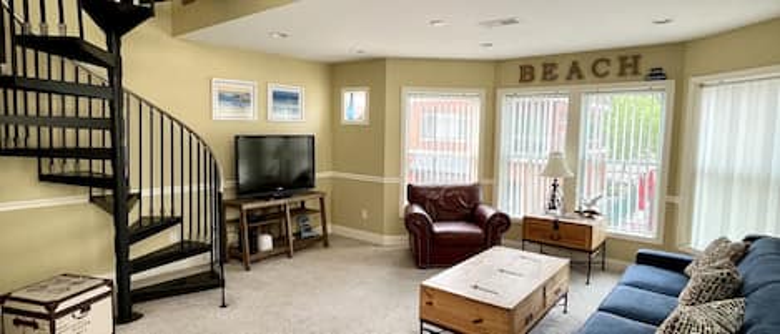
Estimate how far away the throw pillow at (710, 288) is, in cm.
227.9
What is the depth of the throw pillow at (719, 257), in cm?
285.4
